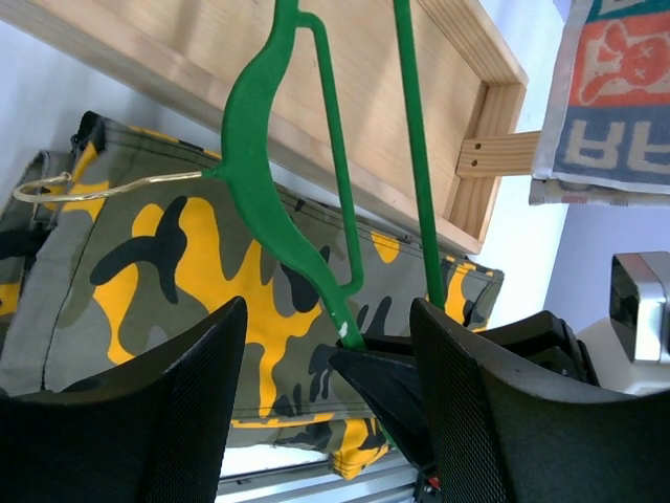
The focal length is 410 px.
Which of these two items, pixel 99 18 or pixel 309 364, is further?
pixel 309 364

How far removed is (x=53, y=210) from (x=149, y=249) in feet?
0.180

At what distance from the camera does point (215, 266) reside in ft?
0.927

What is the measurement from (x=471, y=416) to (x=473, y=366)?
0.011m

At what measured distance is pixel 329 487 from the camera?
0.455 meters

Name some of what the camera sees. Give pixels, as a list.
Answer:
- hanger [251,136]

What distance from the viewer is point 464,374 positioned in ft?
0.293

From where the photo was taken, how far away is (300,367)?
372 millimetres

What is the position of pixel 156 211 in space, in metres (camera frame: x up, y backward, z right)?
(0.027, -0.256, -0.112)

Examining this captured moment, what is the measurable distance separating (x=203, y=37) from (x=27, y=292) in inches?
7.83

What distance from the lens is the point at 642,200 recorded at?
0.277 metres

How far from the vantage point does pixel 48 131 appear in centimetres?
23.8

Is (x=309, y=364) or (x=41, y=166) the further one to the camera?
(x=309, y=364)

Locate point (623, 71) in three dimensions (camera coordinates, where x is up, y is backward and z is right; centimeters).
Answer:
(13.2, -29.6, 20.9)

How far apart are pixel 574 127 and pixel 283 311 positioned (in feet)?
0.888

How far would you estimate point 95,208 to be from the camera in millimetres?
226

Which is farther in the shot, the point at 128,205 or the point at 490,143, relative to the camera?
the point at 490,143

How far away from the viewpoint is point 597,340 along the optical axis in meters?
0.217
